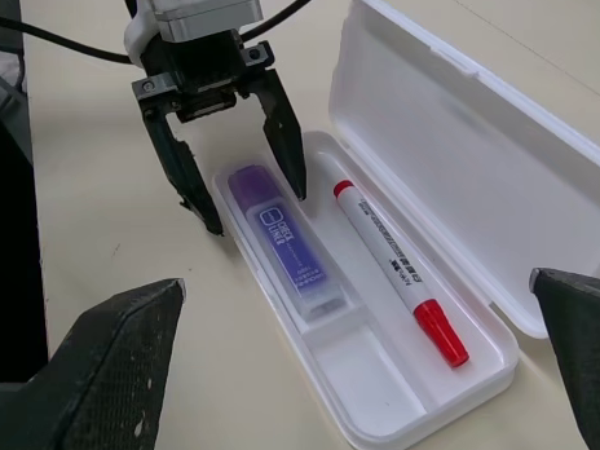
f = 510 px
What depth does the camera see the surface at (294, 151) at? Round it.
About 12in.
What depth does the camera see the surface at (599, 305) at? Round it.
About 3in.
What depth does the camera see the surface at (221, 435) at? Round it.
About 9in.
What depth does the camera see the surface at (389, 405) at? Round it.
About 9in.
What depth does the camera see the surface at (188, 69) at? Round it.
About 10in.
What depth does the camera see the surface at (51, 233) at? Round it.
About 13in.
